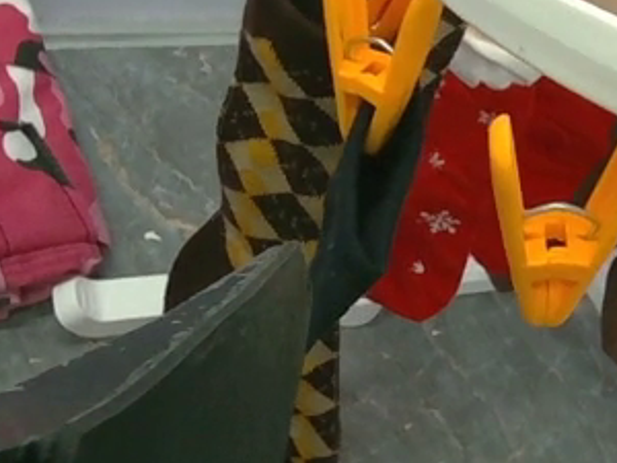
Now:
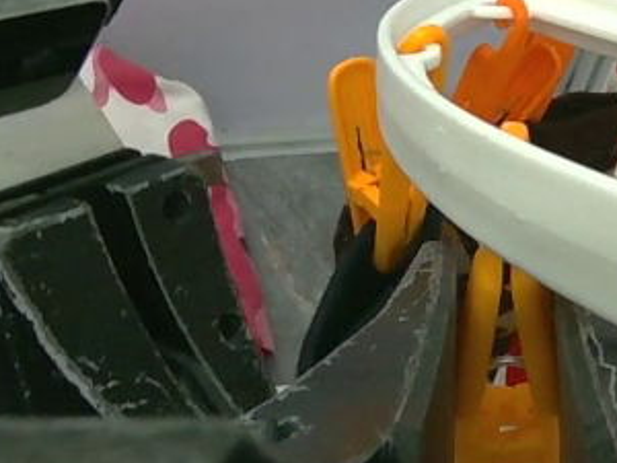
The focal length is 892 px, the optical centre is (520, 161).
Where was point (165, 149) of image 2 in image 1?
out of view
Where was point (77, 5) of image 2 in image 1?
moved
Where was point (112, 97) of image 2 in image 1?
out of view
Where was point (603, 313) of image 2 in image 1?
moved
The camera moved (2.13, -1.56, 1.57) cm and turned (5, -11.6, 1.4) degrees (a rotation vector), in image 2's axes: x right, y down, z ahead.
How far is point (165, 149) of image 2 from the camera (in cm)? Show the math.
In image 1: out of view, so can't triangulate
Depth: about 65.5 cm
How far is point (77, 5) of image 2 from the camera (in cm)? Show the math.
In image 1: it moved, so can't triangulate
Depth: about 18.0 cm
